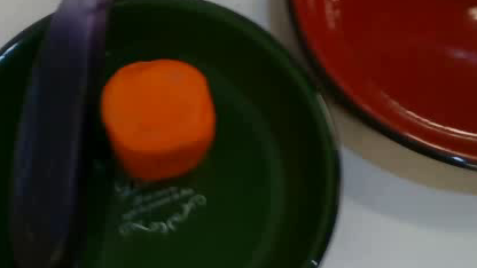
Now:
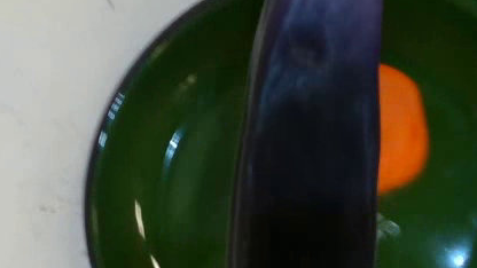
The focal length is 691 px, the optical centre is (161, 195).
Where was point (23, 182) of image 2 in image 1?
out of view
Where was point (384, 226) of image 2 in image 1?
[191, 195]
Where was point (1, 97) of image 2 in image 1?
out of view
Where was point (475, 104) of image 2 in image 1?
[251, 100]
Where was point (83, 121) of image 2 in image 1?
out of view
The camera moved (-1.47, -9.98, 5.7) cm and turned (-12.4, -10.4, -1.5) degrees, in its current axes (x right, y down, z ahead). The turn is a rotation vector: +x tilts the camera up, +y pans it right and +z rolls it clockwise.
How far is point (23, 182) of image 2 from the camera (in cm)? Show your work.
Same point in image 1: out of view, so can't triangulate
Estimated depth ≈ 38.2 cm
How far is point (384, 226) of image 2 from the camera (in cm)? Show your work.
Same point in image 1: (191, 195)
Lens distortion: small
Corrected for the turn = (191, 195) rotated by (12.4, 10.4, 1.5) degrees = (324, 43)
Disparity in y = 43 − 226 = -183 px
Pixels from centre = 43 − 195 = -152 px
Depth = (focal length × move down − pixels from centre × move ahead) ÷ disparity = (691 × (-9.98) − (-152) × 5.7) ÷ (-183) = (-6896.18 − (-866.4)) ÷ (-183) = -6029.78 ÷ (-183) = 32.9 cm
